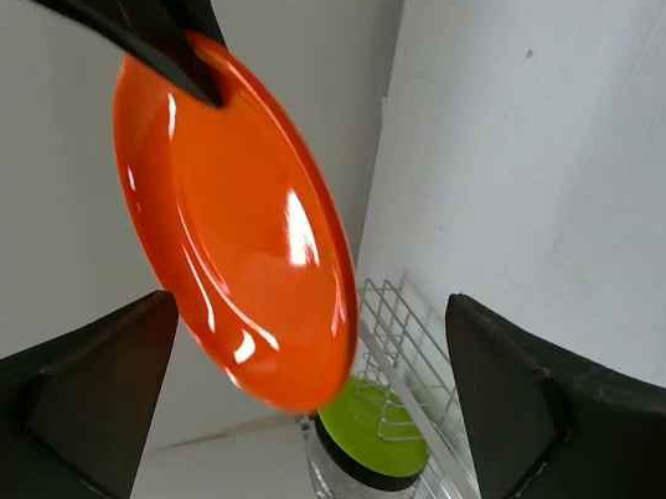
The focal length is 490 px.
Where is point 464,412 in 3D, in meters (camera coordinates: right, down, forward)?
(0.035, 0.043, 0.128)

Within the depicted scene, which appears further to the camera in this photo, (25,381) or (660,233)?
(660,233)

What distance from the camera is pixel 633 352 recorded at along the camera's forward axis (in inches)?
13.81

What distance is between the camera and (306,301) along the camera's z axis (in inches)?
7.28

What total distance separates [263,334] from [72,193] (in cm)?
45.1

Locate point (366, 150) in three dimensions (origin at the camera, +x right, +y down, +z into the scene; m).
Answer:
(0.046, -0.138, 0.677)

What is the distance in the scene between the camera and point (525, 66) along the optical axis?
41.0 centimetres

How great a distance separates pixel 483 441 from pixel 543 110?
355 mm

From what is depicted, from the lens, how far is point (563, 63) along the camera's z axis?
14.80 inches

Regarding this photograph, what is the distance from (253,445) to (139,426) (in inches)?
33.23

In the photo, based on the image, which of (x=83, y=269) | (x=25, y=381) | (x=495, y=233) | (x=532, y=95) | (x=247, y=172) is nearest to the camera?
(x=25, y=381)

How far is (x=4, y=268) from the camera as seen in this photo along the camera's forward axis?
0.57 m

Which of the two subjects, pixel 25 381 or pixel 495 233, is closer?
pixel 25 381

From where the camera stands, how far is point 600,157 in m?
0.36

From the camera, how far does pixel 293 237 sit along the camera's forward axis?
184 mm

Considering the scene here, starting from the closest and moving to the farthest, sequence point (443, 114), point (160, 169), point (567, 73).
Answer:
point (160, 169) → point (567, 73) → point (443, 114)

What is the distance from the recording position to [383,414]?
58.0 centimetres

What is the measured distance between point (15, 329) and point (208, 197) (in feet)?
1.84

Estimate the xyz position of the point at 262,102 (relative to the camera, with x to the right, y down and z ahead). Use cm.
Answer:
(-2.1, -4.4, 14.4)

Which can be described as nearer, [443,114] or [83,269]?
[443,114]

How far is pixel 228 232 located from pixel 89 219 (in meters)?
0.45

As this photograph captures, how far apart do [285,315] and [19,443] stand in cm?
12.7

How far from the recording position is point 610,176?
13.79 inches
